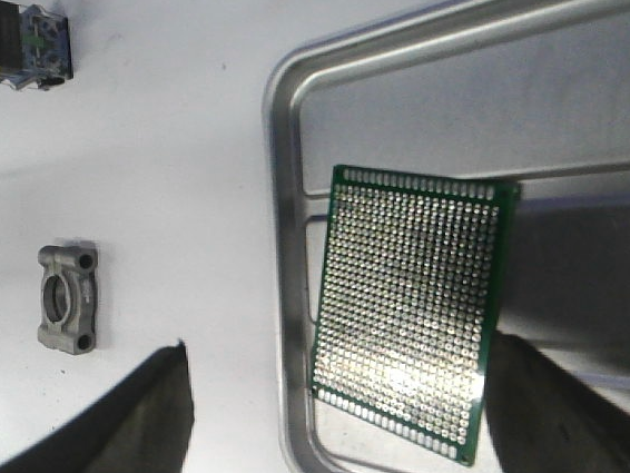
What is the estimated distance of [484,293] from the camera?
0.500ft

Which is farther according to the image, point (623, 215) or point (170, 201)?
point (170, 201)

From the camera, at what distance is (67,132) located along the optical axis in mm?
295

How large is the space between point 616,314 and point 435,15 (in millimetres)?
93

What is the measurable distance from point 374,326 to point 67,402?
0.694 ft

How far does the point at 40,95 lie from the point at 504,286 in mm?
277

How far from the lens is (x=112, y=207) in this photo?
0.271 meters

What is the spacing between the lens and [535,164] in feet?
0.472

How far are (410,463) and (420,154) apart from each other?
0.313 feet

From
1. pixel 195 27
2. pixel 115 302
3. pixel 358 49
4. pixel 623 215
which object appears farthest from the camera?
pixel 115 302

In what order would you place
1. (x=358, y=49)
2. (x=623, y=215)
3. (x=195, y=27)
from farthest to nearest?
1. (x=195, y=27)
2. (x=358, y=49)
3. (x=623, y=215)

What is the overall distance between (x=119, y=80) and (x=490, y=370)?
222 millimetres

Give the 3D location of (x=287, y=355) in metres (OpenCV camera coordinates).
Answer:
(-0.010, 0.042, 0.193)

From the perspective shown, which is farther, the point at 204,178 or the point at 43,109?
the point at 43,109

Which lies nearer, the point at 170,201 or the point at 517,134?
the point at 517,134

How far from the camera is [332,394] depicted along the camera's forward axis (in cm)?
18.7

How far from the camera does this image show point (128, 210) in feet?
0.864

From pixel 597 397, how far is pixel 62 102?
0.958 ft

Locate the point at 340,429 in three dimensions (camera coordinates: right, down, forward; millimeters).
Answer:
(9, 65, 187)

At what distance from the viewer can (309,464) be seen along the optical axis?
0.190 meters

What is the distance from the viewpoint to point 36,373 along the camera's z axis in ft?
1.075

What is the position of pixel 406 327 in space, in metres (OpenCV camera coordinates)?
(0.028, 0.028, 0.168)

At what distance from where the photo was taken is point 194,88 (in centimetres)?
23.1
